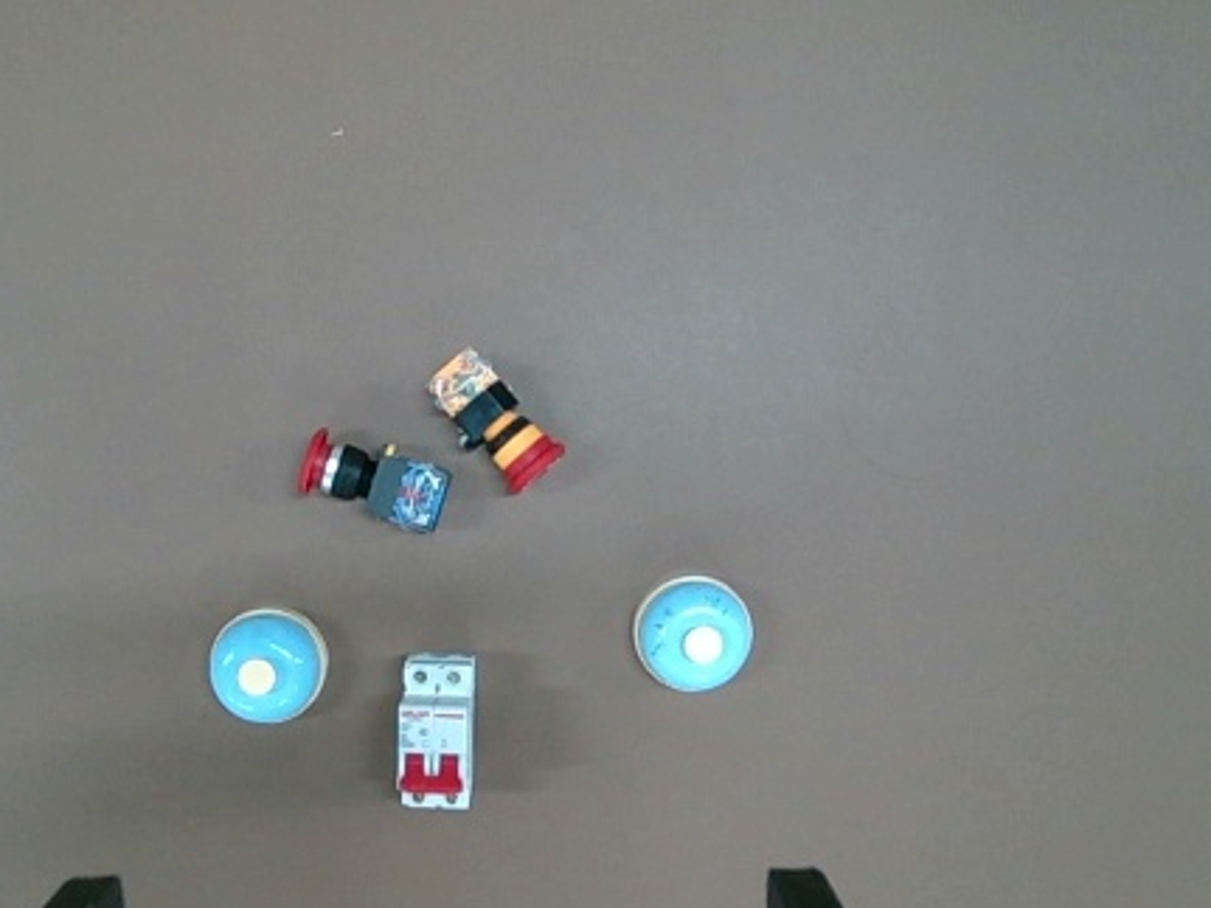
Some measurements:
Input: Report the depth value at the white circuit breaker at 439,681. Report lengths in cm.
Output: 56.7
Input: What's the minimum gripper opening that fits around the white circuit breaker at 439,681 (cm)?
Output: 3.7
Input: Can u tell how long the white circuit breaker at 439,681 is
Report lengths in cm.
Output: 7.8
